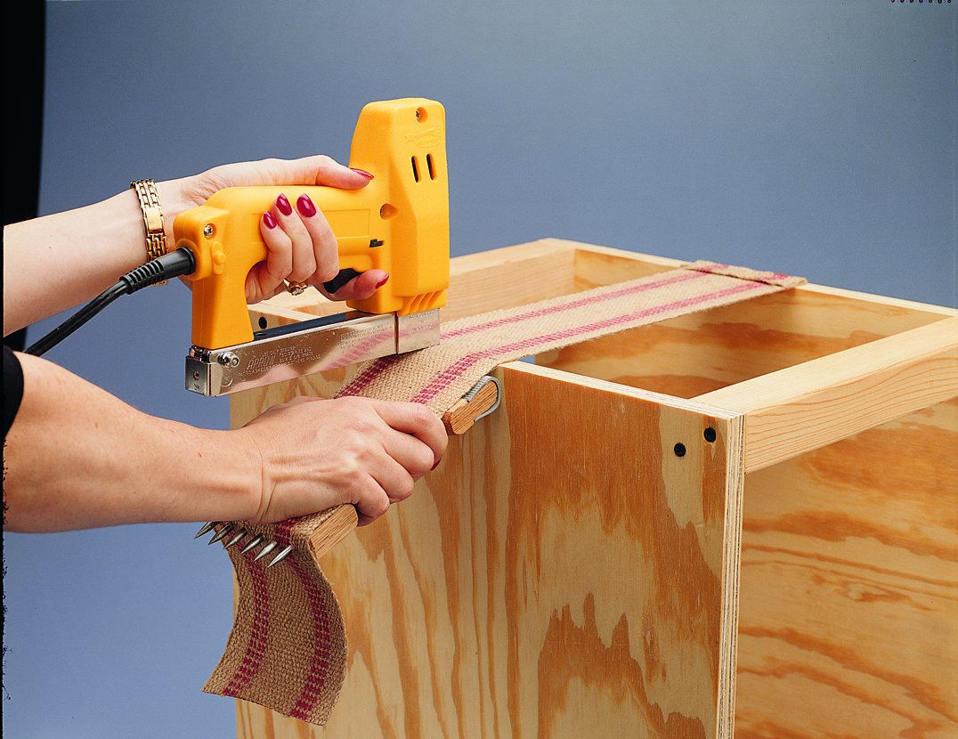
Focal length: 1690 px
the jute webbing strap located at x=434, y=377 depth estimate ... 123.9 centimeters
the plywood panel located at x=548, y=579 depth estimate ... 124.4 centimeters
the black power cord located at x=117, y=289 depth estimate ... 111.5 centimeters
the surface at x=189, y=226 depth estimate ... 111.2 centimeters
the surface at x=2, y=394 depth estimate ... 100.8 centimeters
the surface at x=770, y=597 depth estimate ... 163.7 centimeters
